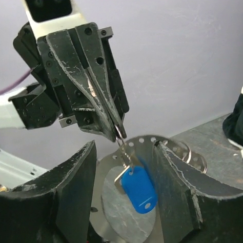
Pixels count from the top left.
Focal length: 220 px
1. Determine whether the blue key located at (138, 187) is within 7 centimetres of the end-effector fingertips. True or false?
True
